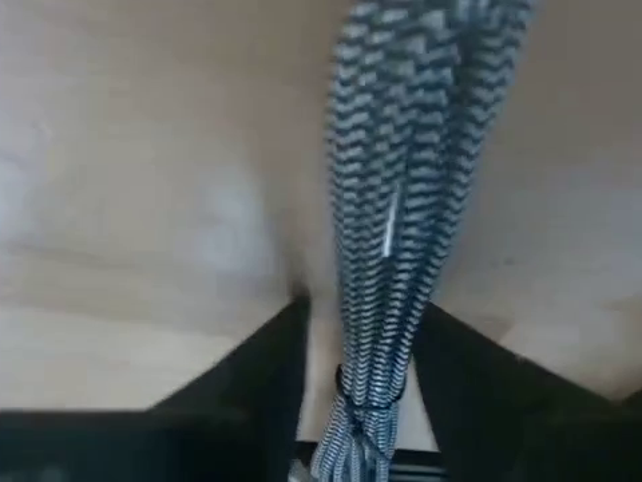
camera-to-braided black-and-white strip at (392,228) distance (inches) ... 3.4
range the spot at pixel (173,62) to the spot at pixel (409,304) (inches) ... 2.5
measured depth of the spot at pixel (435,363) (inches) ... 3.3
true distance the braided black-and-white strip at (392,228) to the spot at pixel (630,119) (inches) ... 1.8
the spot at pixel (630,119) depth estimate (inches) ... 2.9
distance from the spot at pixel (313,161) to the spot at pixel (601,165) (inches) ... 2.1
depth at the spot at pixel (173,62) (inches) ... 2.4
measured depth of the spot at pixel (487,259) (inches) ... 3.7
